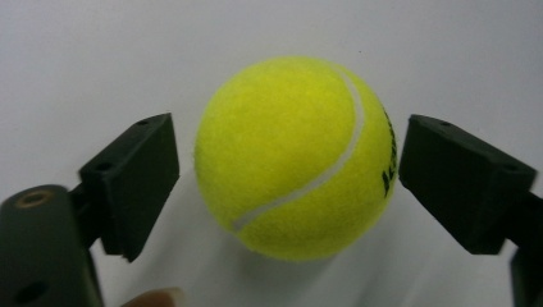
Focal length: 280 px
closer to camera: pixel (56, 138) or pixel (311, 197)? Pretty sure it's pixel (311, 197).
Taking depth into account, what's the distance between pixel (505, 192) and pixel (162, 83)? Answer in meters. My estimate is 0.13m.
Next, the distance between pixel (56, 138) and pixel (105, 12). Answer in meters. Best guess: 0.07m.
